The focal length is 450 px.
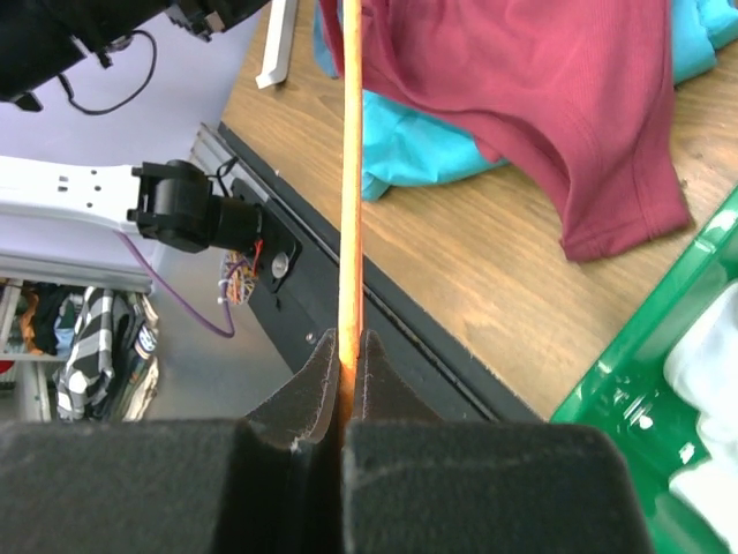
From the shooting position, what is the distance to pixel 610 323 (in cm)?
27.4

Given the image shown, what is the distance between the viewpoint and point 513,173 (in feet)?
1.100

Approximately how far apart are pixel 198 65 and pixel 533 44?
597mm

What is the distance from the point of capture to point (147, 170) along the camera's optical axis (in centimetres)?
46.4

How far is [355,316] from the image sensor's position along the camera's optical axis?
0.120m

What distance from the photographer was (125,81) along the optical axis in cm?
66.0

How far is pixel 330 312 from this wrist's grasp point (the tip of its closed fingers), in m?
0.311

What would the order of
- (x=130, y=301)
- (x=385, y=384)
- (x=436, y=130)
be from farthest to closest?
(x=130, y=301) > (x=436, y=130) > (x=385, y=384)

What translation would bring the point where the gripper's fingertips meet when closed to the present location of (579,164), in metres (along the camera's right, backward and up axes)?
(0.114, -0.085, 0.079)

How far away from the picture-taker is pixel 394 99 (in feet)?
1.180

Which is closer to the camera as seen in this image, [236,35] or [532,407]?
[532,407]

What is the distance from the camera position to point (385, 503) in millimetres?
30

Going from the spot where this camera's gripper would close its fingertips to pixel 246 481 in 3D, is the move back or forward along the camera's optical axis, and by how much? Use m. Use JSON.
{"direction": "back", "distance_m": 0.110}

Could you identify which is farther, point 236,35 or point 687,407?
point 236,35

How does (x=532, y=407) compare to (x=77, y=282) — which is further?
(x=77, y=282)

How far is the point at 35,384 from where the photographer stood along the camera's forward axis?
2.272 metres

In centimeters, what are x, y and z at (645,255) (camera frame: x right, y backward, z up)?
(16.2, -26.5, 1.4)

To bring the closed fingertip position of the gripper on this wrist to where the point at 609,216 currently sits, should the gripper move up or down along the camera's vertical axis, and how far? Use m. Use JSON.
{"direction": "up", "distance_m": 0.057}

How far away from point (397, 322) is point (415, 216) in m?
0.094

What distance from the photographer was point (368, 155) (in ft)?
1.255

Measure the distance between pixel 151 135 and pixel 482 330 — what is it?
0.646 meters

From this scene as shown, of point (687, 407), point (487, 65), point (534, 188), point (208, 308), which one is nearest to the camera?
point (687, 407)

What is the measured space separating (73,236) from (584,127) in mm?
770

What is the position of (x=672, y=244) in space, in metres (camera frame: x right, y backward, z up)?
(0.172, -0.256, 0.020)

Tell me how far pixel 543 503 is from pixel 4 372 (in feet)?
10.244

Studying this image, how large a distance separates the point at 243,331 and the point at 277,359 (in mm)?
85

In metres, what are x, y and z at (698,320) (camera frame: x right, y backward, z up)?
(0.167, -0.229, -0.021)
